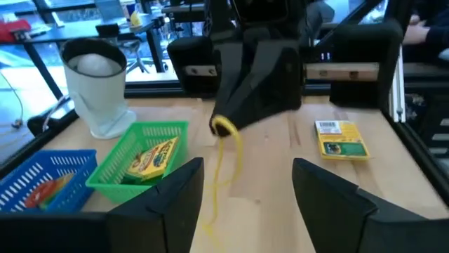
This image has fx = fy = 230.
- How far across, left or right, is the green slatted basket at column 147, row 133 from the jaws, in cm? Roughly is fine.
= 16 left
- Determine the left-right offset of the blue basket at column 50, row 164 from the fingertips. Measure in cm. Roughly is fine.
= 32 left
- Moving forward 20 cm along where it's aimed, does the hand stay short of the green slatted basket at column 147, row 133? (Y/N)
= Y
- Please tell me the depth of the blue basket at column 50, row 164 as seen from the camera. Measure in cm. Roughly is fine. Digits only.
= 39
